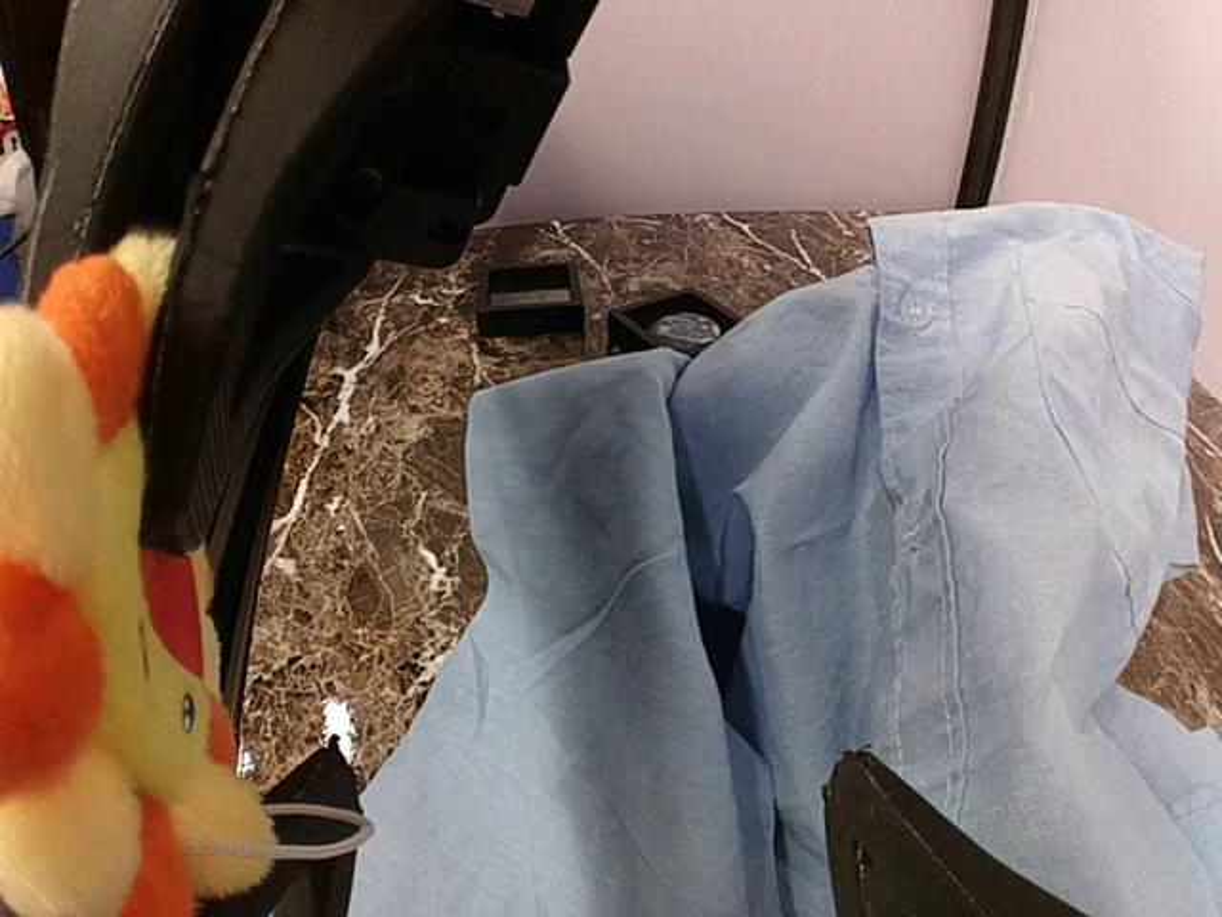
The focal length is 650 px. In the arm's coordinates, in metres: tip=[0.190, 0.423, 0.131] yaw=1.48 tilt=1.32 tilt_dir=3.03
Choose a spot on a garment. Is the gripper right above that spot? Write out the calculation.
Garment: at (919, 472)
Spot straight below the gripper: (583, 908)
Error right in the image ≈ 0.090 m
Error up in the image ≈ 0.086 m
Image right, in the arm's axes = (cos(yaw), sin(yaw)) = (cos(1.48), sin(1.48)) = (0.091, 0.996)
Image up, in the arm's axes = (-sin(yaw), cos(yaw)) = (-0.996, 0.091)
Move = error right × image right + error up × image up = 0.090 × (0.091, 0.996) + 0.086 × (-0.996, 0.091) = (-0.077, 0.097) m
Target = tip + move = (0.190, 0.423) + (-0.077, 0.097) = (0.113, 0.520) m
Length of the move = √((-0.077)² + 0.097²) = 0.124 m
Lined up (within 0.02 m)? 0.124 ≥ 0.02, so no
